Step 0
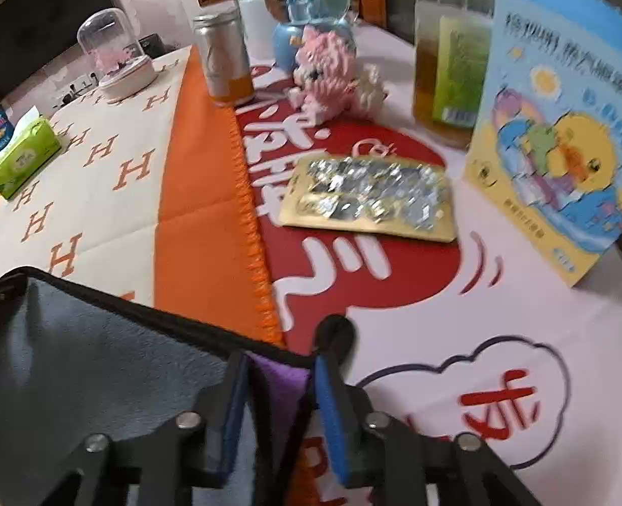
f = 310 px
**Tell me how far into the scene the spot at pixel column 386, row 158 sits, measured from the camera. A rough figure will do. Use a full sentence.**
The range from the camera to the spot at pixel column 386, row 158 is 22 centimetres.

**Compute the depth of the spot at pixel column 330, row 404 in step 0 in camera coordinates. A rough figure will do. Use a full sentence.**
The spot at pixel column 330, row 404 in step 0 appears at a camera distance of 9 centimetres.

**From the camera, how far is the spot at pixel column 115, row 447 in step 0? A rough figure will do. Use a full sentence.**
Measured from the camera, the spot at pixel column 115, row 447 in step 0 is 6 centimetres away.

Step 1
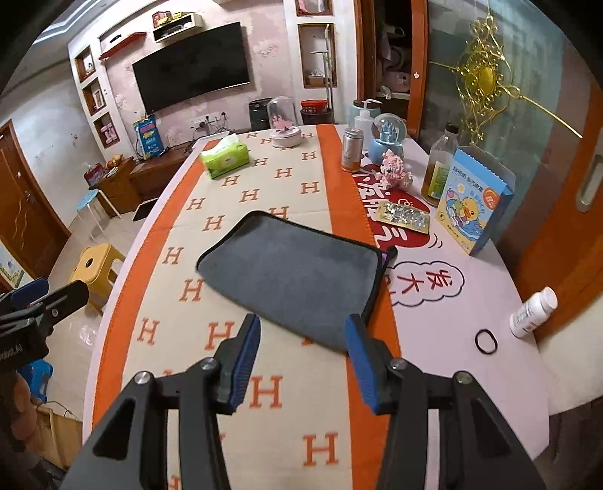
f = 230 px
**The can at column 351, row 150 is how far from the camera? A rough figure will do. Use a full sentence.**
Measured from the camera, the can at column 351, row 150 is 52 centimetres away.

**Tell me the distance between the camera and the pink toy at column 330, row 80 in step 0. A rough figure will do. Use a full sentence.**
The distance from the camera to the pink toy at column 330, row 80 in step 0 is 24 centimetres.

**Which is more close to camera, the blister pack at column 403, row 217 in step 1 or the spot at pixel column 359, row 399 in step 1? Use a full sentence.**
The blister pack at column 403, row 217 in step 1 and the spot at pixel column 359, row 399 in step 1 differ in depth, and the closer of them is the spot at pixel column 359, row 399 in step 1.

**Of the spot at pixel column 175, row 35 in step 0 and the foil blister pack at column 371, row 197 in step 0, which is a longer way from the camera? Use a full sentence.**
Seen from the camera, of the spot at pixel column 175, row 35 in step 0 and the foil blister pack at column 371, row 197 in step 0 the further one is the spot at pixel column 175, row 35 in step 0.

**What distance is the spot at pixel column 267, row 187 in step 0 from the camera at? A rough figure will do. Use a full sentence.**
The distance between the lens and the spot at pixel column 267, row 187 in step 0 is 23 centimetres.

